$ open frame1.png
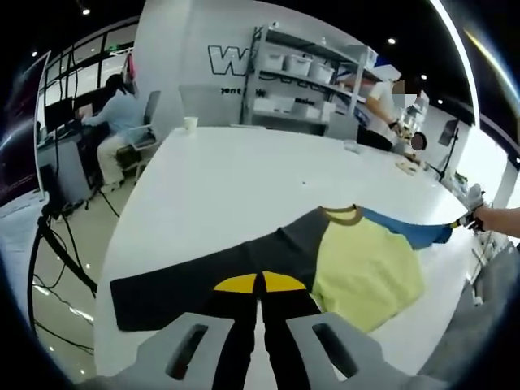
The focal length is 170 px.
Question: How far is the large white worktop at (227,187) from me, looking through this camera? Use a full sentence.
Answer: The large white worktop at (227,187) appears at a camera distance of 42.4cm.

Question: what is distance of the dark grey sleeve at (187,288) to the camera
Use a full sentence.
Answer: Seen from the camera, the dark grey sleeve at (187,288) lies at a depth of 20.4cm.

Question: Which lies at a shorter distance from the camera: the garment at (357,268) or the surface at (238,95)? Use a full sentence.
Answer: Between the garment at (357,268) and the surface at (238,95), the one closer to the camera is the garment at (357,268).

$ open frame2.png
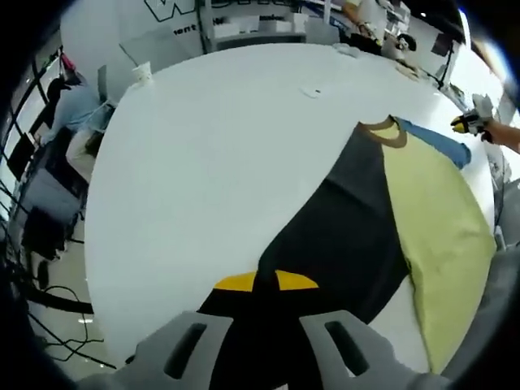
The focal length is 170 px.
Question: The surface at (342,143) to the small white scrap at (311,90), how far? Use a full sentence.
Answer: The 3D distance between the surface at (342,143) and the small white scrap at (311,90) comes to 16.6cm.

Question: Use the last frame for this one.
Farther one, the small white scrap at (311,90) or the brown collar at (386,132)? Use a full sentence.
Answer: Of the small white scrap at (311,90) and the brown collar at (386,132), the camera is farther from the small white scrap.

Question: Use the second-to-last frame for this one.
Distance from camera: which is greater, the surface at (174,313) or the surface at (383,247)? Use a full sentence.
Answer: Between the surface at (174,313) and the surface at (383,247), the more distant from the lens is the surface at (383,247).

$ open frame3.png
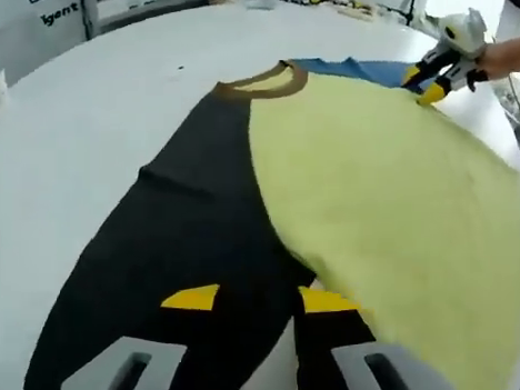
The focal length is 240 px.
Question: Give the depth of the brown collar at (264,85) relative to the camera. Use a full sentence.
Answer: The picture puts the brown collar at (264,85) at a depth of 26.2cm.

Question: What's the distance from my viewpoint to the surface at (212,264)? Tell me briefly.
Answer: The surface at (212,264) is at a depth of 13.4cm.

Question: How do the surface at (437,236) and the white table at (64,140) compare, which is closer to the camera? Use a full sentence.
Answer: Between the surface at (437,236) and the white table at (64,140), the lens is nearest to the surface at (437,236).

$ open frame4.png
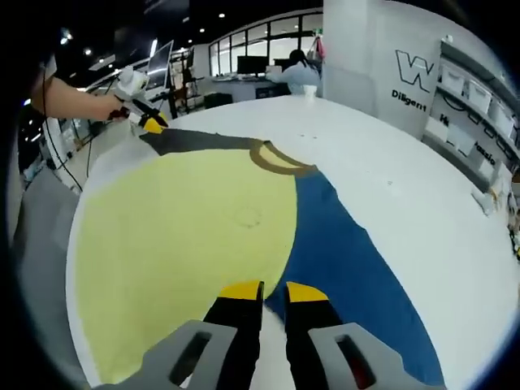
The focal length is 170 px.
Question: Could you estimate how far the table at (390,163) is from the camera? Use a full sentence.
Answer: The distance between the lens and the table at (390,163) is 32.8cm.

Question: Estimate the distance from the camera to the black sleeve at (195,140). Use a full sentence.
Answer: Along the camera's viewing axis, the black sleeve at (195,140) is 37.0cm out.

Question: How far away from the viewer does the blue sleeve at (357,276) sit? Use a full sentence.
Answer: By my estimate, the blue sleeve at (357,276) is 14.8cm from the camera.

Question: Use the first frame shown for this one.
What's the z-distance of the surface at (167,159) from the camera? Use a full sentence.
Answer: Looking through the camera, the surface at (167,159) is about 50.3cm away.

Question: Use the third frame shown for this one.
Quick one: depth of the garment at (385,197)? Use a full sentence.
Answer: The camera sees the garment at (385,197) at a depth of 17.0cm.

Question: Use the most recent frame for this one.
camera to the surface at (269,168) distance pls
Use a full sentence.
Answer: The range from the camera to the surface at (269,168) is 27.7cm.

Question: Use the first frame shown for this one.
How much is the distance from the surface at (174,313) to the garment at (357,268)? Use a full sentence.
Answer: Measured point to point, the surface at (174,313) and the garment at (357,268) are 31.3cm apart.

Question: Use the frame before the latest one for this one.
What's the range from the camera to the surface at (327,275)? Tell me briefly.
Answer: Measured from the camera, the surface at (327,275) is 12.9cm away.

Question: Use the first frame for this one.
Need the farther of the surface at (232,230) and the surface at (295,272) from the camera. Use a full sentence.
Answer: Checking the surface at (232,230) against the surface at (295,272), the farther from the camera turns out to be the surface at (232,230).

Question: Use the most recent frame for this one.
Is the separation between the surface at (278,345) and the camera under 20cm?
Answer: yep

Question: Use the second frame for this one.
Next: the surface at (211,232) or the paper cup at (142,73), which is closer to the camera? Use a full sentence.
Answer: Of the paper cup at (142,73) and the surface at (211,232), the one nearer the lens is the surface at (211,232).

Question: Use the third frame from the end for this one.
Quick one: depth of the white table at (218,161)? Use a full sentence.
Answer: The camera sees the white table at (218,161) at a depth of 20.2cm.

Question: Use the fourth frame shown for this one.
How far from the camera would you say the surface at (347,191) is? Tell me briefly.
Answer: The camera is separated from the surface at (347,191) by 24.6cm.

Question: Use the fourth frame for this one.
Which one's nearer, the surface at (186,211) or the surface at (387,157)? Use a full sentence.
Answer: Between the surface at (186,211) and the surface at (387,157), the one closer to the camera is the surface at (186,211).

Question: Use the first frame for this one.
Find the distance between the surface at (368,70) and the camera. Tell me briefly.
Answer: The surface at (368,70) sits 177.0cm from the camera.

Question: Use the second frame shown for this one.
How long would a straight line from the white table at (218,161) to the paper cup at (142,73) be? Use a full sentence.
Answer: The distance from the white table at (218,161) to the paper cup at (142,73) is 54.6cm.

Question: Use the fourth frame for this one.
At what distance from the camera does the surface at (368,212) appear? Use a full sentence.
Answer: The distance from the camera to the surface at (368,212) is 21.5cm.

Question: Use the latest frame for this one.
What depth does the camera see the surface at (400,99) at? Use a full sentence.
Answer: Relative to the camera, the surface at (400,99) sits at a depth of 144.9cm.

